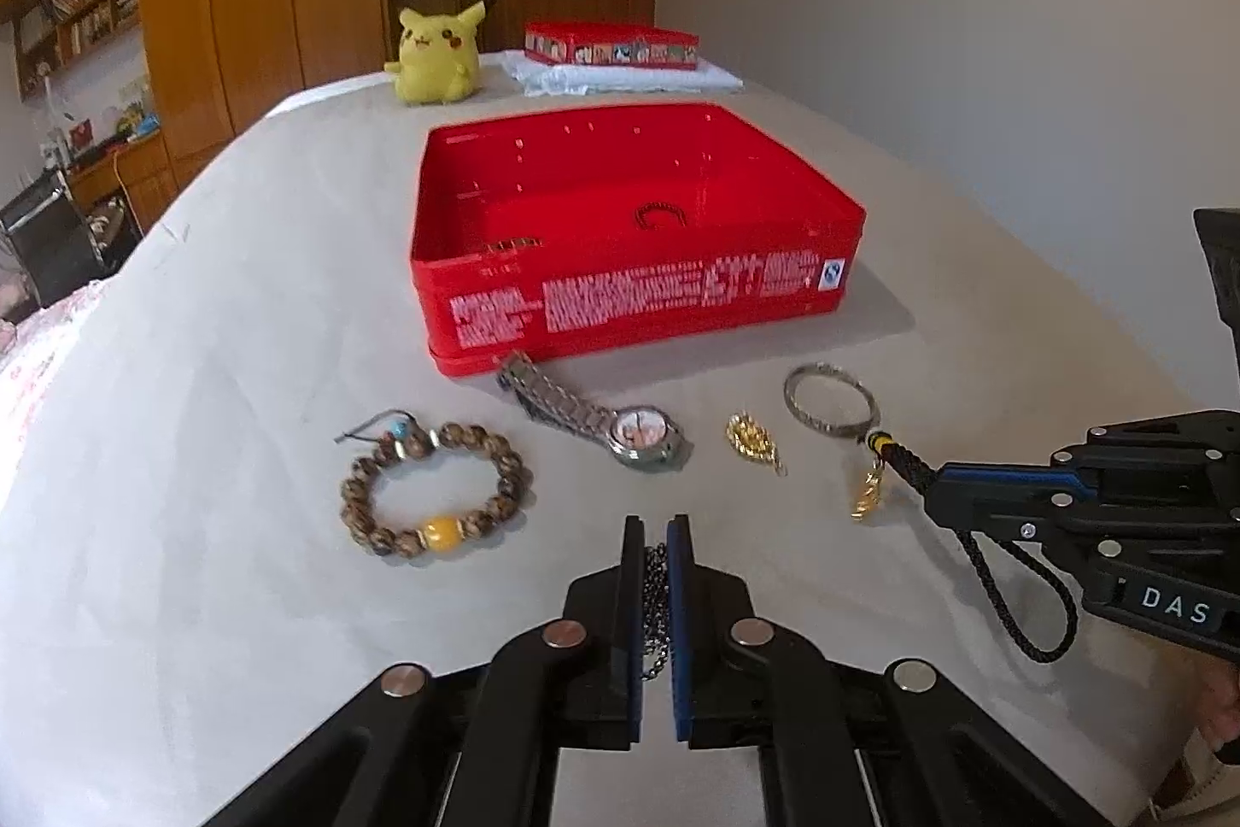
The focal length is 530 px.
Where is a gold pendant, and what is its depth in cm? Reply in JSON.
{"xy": [751, 440], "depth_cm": 23.5}
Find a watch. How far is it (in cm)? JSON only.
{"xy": [642, 436], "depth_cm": 23.0}
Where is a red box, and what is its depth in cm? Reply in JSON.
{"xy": [751, 231], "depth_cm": 25.4}
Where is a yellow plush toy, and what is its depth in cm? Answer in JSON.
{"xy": [438, 55], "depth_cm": 57.4}
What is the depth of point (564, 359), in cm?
27.2
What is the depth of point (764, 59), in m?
1.594
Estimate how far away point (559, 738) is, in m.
0.066
